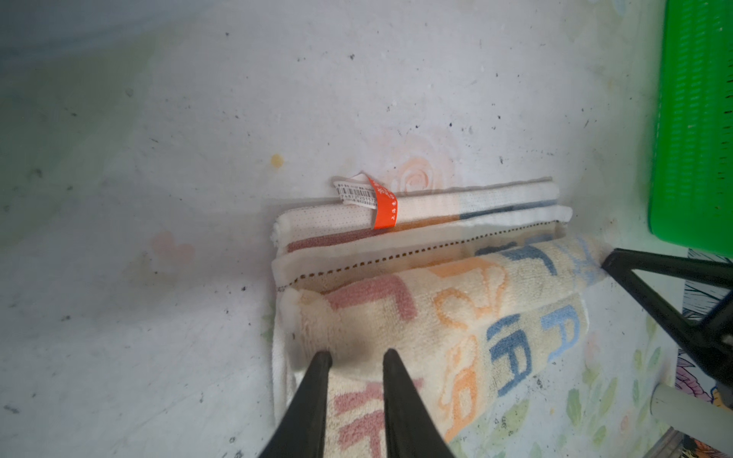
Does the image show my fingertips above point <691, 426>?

Yes

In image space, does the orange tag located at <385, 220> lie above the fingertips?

Yes

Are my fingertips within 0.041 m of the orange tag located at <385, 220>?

No

